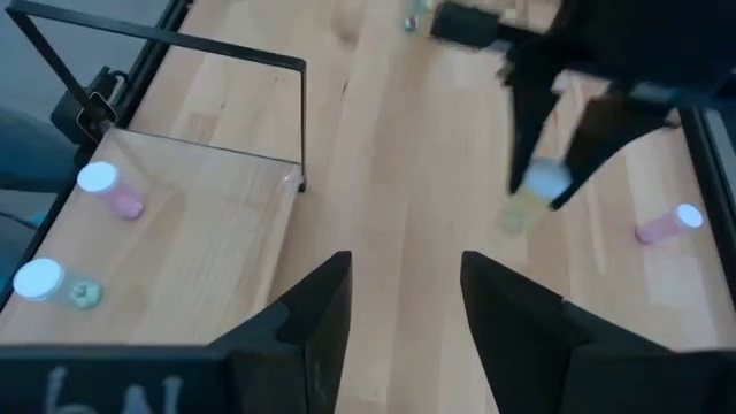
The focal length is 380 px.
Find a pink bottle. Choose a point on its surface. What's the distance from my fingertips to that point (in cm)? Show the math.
Where the fingertips would meet: at (401, 268), depth ≈ 10.9 cm
Pink bottle: at (100, 182), depth ≈ 28.0 cm
Forward = object depth - fingertip depth = 28.0 - 10.9 = 17.1 cm
Right of the fingertips ≈ -21.1 cm
Down from the fingertips ≈ -3.6 cm
Straight-line distance = √(forward² + right² + down²) = √(17.1² + (-21.1)² + (-3.6)²) = 27.4 cm
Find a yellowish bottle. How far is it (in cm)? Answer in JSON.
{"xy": [547, 179], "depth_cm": 22.7}
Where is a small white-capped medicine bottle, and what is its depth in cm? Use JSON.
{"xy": [44, 283], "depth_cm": 24.6}
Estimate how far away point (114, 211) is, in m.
0.32
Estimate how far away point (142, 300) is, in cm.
30.5
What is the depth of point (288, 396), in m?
0.05
